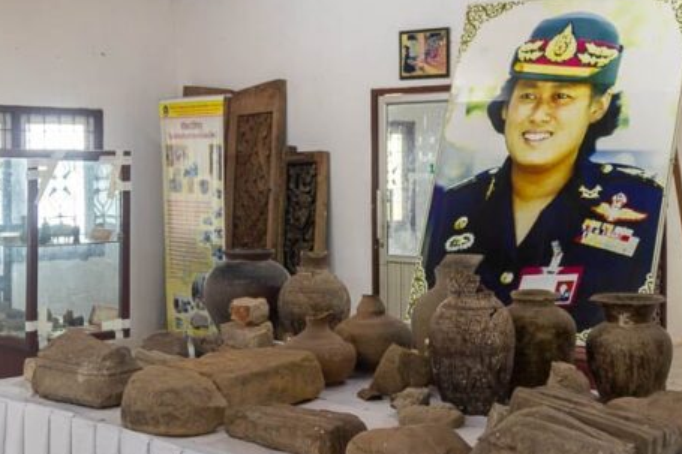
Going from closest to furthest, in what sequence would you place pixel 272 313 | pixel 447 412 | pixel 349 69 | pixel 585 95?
pixel 447 412, pixel 272 313, pixel 585 95, pixel 349 69

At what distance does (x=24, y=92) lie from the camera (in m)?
8.36

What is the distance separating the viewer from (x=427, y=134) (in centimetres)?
755

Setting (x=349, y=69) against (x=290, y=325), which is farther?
(x=349, y=69)

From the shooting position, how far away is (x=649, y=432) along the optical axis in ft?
7.19

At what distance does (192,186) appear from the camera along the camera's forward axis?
8.76m

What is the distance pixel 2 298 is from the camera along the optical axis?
5.79 metres

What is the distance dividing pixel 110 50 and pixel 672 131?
5.49 meters

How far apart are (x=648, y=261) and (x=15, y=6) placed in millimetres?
5689

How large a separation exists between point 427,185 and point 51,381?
463 centimetres

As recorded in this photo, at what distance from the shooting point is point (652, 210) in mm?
4935

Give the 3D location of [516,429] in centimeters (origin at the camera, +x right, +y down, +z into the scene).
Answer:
(39, 45, 220)

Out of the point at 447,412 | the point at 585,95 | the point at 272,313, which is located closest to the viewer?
the point at 447,412

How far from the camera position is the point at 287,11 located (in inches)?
335

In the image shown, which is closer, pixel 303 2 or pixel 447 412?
pixel 447 412

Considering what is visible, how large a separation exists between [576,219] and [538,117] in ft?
2.20

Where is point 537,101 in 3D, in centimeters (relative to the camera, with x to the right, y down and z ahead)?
(109, -70, 561)

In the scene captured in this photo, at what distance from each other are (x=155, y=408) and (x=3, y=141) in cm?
594

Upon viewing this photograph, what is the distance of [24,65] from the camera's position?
8.35m

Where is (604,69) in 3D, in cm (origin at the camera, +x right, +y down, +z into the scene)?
(140, -83, 533)

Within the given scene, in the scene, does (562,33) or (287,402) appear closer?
(287,402)

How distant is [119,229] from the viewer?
19.9 feet

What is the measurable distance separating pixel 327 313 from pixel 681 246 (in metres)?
6.04
